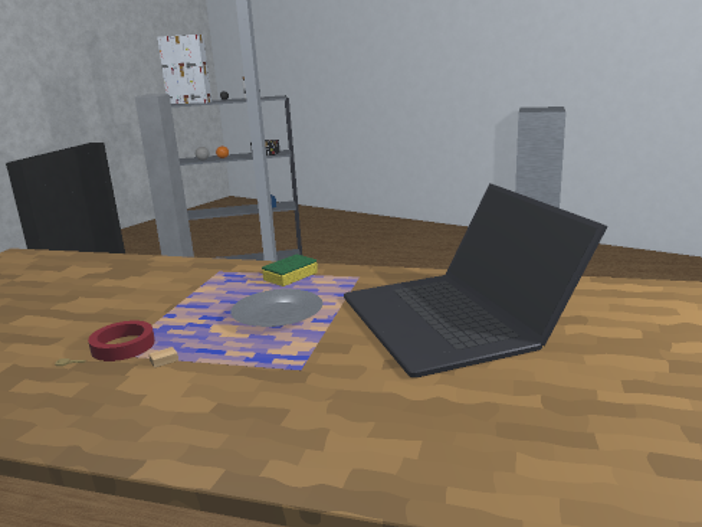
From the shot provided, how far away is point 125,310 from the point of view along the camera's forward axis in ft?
3.85

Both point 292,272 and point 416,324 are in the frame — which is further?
point 292,272

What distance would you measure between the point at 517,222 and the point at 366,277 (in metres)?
0.34

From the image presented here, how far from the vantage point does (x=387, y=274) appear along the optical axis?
127.9cm

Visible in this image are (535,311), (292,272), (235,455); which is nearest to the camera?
(235,455)

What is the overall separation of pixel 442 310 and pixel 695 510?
51.9 cm

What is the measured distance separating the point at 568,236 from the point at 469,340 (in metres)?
0.23

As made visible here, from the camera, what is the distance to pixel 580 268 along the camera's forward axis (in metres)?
0.91

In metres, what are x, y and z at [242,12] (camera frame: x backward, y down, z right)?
(-2.633, -1.093, -0.472)

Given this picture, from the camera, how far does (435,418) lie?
78.1cm

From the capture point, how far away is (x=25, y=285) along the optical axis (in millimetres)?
1333

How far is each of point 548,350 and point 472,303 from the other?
0.19 meters

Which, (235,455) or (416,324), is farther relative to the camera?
(416,324)

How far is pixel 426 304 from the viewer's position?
42.85 inches

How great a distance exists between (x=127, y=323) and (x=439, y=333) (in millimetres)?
541

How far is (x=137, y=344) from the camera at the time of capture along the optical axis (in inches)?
38.82

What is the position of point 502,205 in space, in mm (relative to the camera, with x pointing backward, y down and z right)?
(-1130, -109, 286)

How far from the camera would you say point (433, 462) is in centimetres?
69.8

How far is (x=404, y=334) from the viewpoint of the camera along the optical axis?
0.98 m

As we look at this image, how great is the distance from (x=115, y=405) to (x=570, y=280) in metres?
0.69

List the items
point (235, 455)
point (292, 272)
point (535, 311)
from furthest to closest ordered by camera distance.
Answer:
1. point (292, 272)
2. point (535, 311)
3. point (235, 455)

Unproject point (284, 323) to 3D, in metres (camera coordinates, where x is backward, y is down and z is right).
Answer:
(-1.048, 0.104, -0.116)
